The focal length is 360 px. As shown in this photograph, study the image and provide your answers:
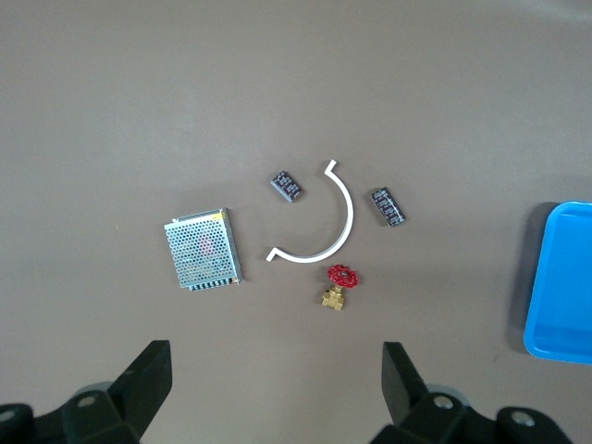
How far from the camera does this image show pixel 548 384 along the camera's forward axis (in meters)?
0.629

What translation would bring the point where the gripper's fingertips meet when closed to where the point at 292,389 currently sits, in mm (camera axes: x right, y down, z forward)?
(-1, 239, 491)

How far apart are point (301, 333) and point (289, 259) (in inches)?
5.62

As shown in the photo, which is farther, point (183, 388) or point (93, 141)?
point (183, 388)

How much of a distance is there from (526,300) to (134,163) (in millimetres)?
715

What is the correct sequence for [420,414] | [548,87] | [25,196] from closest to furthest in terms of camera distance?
[420,414] → [548,87] → [25,196]

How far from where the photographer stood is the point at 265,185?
609mm

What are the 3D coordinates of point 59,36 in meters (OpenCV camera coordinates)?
(-0.399, -0.316, 0.593)

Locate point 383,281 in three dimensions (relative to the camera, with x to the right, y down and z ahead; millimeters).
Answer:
(146, 96, 620)

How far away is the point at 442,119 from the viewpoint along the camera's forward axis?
0.580 meters

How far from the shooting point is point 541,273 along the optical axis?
57.1cm

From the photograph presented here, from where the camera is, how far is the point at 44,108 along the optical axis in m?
0.610

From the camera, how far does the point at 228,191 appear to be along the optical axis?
614mm

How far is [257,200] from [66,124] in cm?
35.6

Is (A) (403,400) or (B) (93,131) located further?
(B) (93,131)

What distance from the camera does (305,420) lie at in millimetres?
662

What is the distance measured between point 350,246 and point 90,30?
0.565 m

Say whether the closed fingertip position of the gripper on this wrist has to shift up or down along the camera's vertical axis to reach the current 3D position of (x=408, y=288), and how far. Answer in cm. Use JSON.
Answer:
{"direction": "down", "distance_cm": 4.5}

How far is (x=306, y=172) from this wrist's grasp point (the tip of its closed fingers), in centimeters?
46.4

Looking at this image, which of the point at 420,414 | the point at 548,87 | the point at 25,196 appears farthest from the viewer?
the point at 25,196

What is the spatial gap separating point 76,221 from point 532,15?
0.828 metres

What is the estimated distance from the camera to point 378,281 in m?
0.620

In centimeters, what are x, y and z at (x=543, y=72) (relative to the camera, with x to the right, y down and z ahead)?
(38.8, -24.3, 56.3)

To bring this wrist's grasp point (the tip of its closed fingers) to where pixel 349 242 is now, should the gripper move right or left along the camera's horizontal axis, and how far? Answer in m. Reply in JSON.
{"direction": "right", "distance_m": 0.096}

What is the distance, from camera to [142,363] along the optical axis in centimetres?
12.8

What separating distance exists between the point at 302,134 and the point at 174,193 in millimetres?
243

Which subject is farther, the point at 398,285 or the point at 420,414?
the point at 398,285
